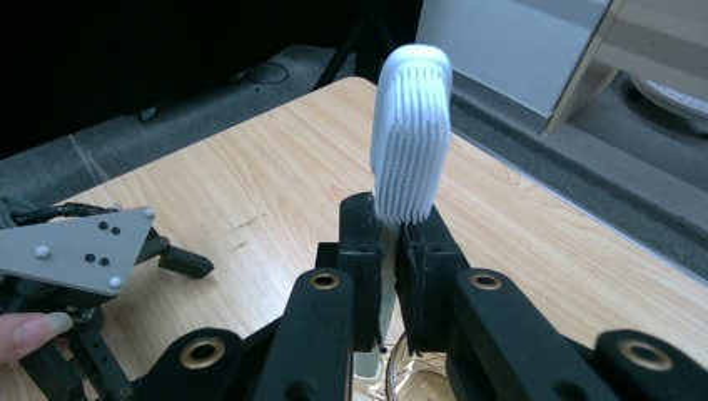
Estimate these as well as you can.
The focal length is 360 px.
Along the camera's viewing axis, the surface at column 473, row 40 is 1511 mm out.
From the look of it, the surface at column 556, row 24 is 1253 mm from the camera.
Of the pair the surface at column 254, row 102 and the surface at column 404, row 109, the one farther out is the surface at column 254, row 102.
A straight line from the surface at column 251, row 353 to the surface at column 254, row 102 would be 1571 mm long.
Between the surface at column 251, row 353 and the surface at column 166, row 192, the one closer to the camera is the surface at column 251, row 353.
Along the camera's viewing axis, the surface at column 414, row 124 is 71 mm out.
The vector from the surface at column 556, row 24 to the surface at column 166, row 192 has a length of 1392 mm.
